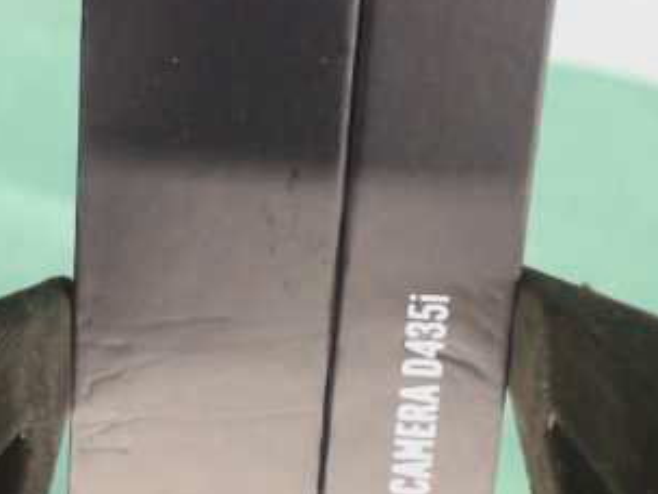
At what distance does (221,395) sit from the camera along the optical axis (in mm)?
155

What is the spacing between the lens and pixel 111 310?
0.15m

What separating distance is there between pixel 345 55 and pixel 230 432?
0.144 ft

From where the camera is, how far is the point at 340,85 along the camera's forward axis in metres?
0.14

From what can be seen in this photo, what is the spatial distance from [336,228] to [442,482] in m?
0.03

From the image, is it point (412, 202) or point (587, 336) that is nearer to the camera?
point (587, 336)

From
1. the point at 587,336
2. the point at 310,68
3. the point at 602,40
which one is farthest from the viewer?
the point at 602,40

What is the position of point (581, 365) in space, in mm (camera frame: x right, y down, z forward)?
(22, 10, 124)

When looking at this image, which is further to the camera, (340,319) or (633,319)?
(340,319)

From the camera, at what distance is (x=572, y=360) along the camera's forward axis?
0.13 m

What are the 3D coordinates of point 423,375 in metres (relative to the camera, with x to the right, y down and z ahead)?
(0.010, 0.014, 0.156)

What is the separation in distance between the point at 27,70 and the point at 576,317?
37.7 cm

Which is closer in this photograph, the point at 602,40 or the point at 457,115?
the point at 457,115

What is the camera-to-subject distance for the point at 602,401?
0.12 metres

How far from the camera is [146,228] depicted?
5.84 inches

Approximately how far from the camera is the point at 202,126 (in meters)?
0.14

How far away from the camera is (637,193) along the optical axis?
0.47 metres

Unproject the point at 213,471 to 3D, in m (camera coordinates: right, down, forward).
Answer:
(-0.013, 0.025, 0.157)

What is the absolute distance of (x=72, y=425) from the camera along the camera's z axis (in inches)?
6.12

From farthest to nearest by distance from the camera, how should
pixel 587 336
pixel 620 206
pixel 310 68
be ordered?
pixel 620 206, pixel 310 68, pixel 587 336

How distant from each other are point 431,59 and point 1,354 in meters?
0.05

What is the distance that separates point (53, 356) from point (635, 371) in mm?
59
